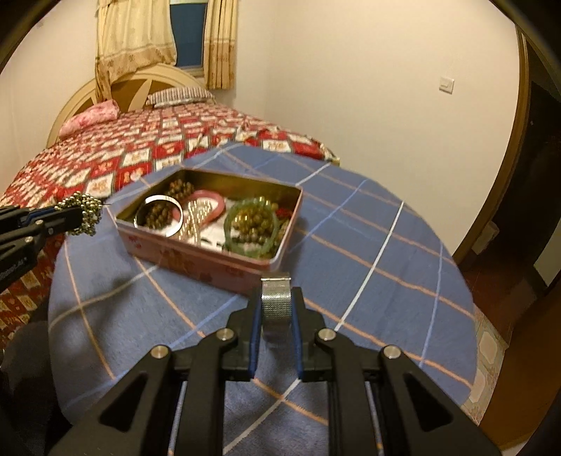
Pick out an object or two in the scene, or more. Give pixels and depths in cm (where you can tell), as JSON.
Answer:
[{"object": "blue plaid tablecloth", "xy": [368, 246], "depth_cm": 27.1}, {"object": "silver mesh-strap wristwatch", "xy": [276, 304]}]

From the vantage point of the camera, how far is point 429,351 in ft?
0.479

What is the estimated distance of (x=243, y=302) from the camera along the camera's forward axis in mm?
196

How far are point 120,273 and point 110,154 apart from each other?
0.519m

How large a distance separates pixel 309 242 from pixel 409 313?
150mm

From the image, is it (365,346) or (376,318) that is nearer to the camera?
(365,346)

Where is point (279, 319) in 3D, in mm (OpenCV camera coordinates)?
(3, 44, 113)

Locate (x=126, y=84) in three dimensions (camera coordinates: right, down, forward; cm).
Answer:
(-144.6, -152.1, 131.3)

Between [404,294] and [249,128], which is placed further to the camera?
[249,128]

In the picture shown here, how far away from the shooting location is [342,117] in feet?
4.660

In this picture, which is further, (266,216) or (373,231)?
(373,231)

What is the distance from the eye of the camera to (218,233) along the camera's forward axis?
26.7 cm

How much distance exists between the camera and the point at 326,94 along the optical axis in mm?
1456

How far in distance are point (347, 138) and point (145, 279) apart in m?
1.667

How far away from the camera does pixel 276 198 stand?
30.2 cm

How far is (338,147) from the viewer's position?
5.199ft

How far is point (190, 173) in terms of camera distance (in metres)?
0.312

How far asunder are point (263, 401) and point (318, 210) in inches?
10.57
